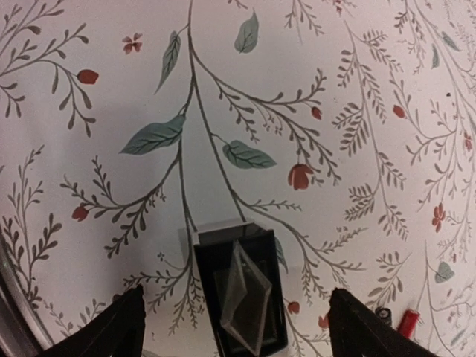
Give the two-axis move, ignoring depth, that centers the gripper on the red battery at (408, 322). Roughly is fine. 5 inches to the right, then 2 inches down.
